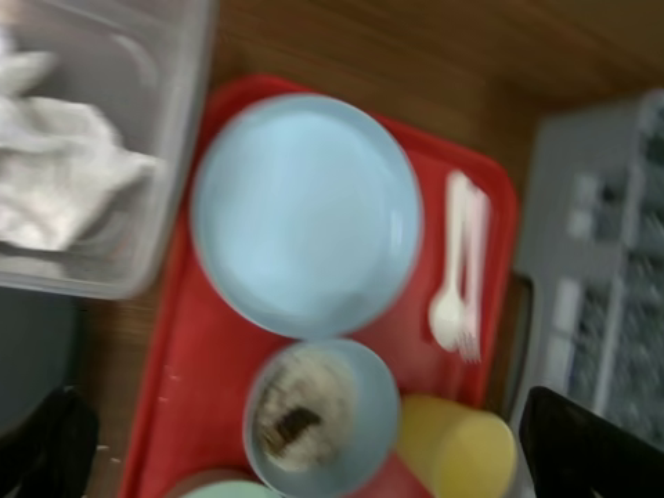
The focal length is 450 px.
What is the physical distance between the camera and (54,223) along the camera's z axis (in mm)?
264

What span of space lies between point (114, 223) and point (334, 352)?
18.4 cm

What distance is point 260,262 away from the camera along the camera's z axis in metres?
0.343

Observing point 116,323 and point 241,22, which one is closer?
point 116,323

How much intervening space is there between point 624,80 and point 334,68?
35.7cm

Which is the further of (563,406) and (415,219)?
(415,219)

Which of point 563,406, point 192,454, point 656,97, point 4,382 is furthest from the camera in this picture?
point 656,97

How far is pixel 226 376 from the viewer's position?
33.8cm

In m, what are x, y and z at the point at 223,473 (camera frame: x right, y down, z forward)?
(-0.082, 0.169, 0.332)

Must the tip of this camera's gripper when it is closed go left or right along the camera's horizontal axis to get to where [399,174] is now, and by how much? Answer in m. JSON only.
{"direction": "right", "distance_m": 0.061}

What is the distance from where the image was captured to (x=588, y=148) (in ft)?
1.358

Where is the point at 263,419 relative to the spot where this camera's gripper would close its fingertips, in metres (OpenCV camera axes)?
(-0.045, 0.093, 0.234)

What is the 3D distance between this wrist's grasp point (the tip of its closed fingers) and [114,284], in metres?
0.242

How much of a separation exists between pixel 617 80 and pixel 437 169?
0.875 feet

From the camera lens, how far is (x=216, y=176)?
0.324 meters

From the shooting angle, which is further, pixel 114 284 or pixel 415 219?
pixel 415 219

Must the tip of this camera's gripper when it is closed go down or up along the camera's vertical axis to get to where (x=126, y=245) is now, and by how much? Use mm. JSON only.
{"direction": "up", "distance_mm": 36}

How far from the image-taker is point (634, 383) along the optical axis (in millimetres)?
479

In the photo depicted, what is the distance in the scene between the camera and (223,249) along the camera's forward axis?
1.081ft

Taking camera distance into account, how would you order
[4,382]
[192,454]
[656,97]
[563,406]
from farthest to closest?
[656,97], [192,454], [4,382], [563,406]

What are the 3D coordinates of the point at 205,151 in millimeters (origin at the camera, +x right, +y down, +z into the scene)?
(-92, -71, 321)

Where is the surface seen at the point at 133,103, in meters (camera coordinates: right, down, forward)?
(-0.137, -0.101, 0.301)

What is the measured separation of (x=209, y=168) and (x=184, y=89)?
86 millimetres

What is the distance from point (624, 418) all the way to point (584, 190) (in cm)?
24.4

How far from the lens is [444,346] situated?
407 millimetres

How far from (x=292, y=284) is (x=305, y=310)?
0.024 m

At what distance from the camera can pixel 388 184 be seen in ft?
1.242
